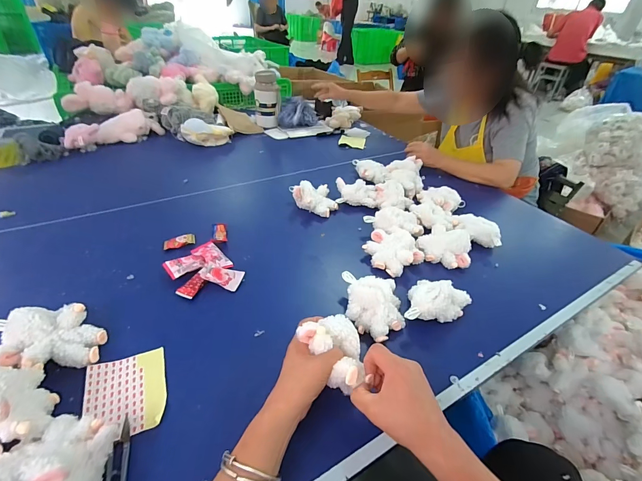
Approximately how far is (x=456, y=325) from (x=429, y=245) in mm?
195

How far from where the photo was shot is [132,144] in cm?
110.7

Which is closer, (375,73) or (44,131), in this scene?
(44,131)

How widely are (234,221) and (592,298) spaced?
2.603 ft

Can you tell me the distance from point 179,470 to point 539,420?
783mm

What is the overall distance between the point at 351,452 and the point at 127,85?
143.7cm

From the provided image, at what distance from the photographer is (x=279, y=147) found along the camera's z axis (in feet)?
3.92

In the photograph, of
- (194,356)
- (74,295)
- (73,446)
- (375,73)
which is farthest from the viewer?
(375,73)

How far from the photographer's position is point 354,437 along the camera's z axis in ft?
1.36

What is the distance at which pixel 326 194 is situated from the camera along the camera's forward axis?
860 mm

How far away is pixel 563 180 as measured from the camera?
1277mm

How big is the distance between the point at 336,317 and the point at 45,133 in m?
1.16

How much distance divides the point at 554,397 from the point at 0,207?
1409mm

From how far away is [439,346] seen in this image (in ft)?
1.76

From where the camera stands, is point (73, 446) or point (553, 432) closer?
point (73, 446)

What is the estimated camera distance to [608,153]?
1379mm

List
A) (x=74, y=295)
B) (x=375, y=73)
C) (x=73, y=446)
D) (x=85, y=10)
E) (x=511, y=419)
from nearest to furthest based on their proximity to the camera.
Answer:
(x=73, y=446) < (x=74, y=295) < (x=511, y=419) < (x=85, y=10) < (x=375, y=73)

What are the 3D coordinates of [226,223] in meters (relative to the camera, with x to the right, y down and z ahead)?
(-0.230, -0.041, 0.776)

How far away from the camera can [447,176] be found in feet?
3.44

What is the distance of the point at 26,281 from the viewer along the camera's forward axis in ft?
1.92

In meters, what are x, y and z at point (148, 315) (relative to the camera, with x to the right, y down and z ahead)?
(-0.299, 0.131, 0.556)

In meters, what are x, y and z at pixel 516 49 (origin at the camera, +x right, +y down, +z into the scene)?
(0.576, -0.563, 0.944)

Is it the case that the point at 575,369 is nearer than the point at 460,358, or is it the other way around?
the point at 460,358
